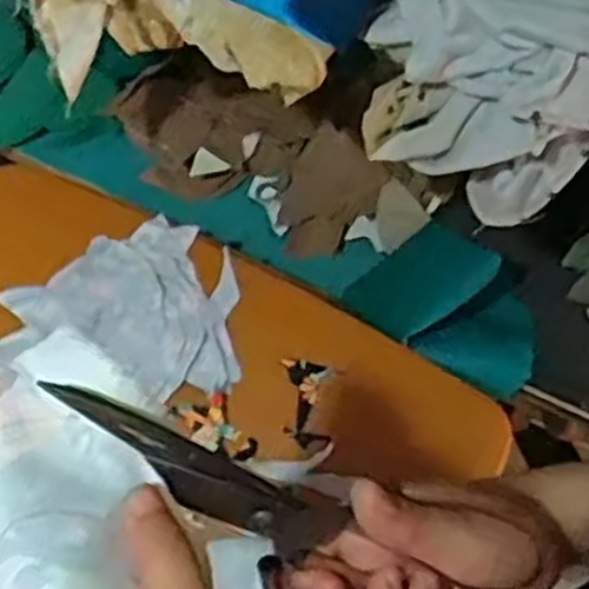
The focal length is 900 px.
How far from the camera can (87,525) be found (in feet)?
0.982

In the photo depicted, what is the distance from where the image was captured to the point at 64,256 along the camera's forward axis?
727 millimetres

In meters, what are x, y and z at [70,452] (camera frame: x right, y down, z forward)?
(-0.074, 0.052, 0.311)

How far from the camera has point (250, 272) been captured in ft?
2.249

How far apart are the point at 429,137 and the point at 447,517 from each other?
1.037ft

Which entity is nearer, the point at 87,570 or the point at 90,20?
the point at 87,570

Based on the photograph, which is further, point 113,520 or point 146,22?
point 146,22

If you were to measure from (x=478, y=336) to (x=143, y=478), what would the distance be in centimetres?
45.4

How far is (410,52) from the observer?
55.1cm

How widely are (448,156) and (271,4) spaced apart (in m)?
0.150

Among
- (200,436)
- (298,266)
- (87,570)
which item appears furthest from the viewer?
(298,266)

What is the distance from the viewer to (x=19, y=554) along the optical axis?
28.9 cm

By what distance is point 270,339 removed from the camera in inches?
26.02

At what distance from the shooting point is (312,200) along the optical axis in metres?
0.803

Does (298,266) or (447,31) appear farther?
(298,266)

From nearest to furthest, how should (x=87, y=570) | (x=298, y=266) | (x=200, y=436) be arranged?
(x=87, y=570), (x=200, y=436), (x=298, y=266)

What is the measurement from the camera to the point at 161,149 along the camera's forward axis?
830 mm

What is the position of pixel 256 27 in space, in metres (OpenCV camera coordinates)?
(-0.025, -0.175, 0.574)

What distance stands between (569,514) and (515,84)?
259mm

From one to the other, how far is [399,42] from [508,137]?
0.093 meters

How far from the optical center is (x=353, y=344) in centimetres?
65.4

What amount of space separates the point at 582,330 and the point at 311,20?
14.43 inches

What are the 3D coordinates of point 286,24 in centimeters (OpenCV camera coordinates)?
(-0.5, -17.5, 56.5)
